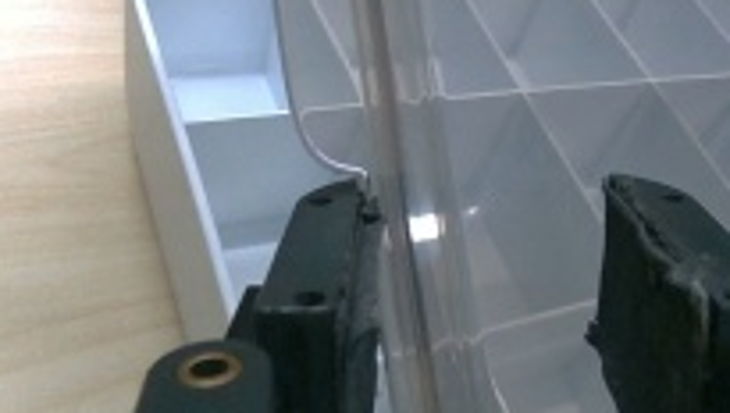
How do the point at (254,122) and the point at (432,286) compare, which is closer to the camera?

The point at (432,286)

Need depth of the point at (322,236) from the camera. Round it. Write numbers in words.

Nine centimetres

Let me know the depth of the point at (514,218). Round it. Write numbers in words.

Twenty-seven centimetres

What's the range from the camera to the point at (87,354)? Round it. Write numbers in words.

Twenty-three centimetres

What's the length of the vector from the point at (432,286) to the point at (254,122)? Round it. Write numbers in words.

Eleven centimetres

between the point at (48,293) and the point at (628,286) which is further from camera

The point at (48,293)

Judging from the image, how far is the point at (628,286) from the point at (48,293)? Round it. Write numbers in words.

Nineteen centimetres

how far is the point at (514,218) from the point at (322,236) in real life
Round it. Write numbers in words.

Nineteen centimetres

